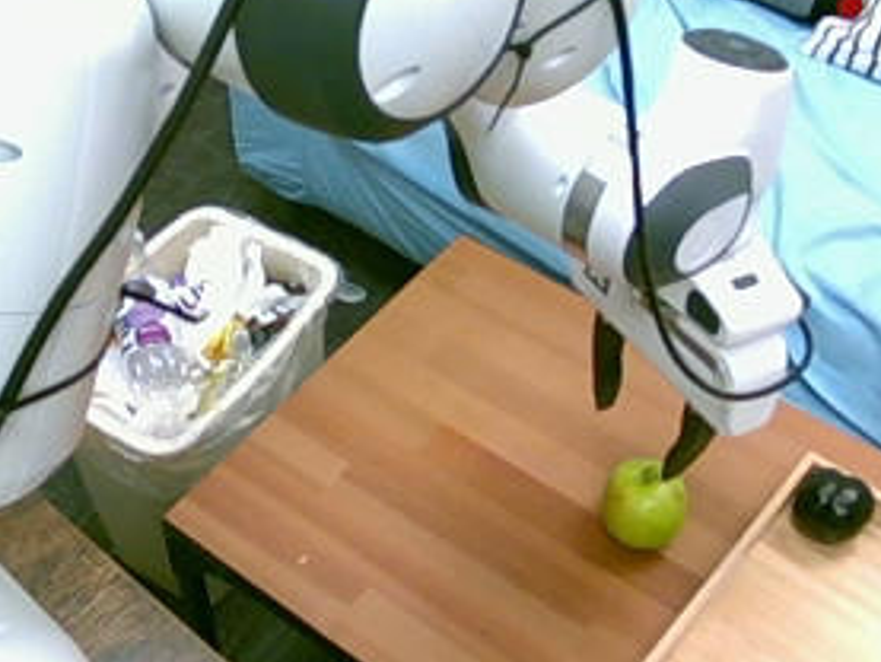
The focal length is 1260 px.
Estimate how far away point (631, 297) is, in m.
0.930
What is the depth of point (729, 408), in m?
0.856
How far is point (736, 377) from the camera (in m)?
0.836
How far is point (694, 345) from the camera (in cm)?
88.1
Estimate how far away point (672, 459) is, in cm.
95.7
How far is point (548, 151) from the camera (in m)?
0.762
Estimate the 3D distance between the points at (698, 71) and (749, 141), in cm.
5.3
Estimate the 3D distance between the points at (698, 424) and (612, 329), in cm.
10.4
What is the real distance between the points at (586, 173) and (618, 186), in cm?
2.2
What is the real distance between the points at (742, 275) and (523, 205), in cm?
16.9
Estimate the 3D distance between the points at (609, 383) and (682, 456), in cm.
9.2
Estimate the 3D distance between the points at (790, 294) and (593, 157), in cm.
18.9
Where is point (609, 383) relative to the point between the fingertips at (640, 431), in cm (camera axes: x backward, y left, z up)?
-1.0, 2.3, 3.7
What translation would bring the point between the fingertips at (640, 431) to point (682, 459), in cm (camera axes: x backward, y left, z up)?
4.7, -2.1, -1.7
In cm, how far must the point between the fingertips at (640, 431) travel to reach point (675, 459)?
5.7
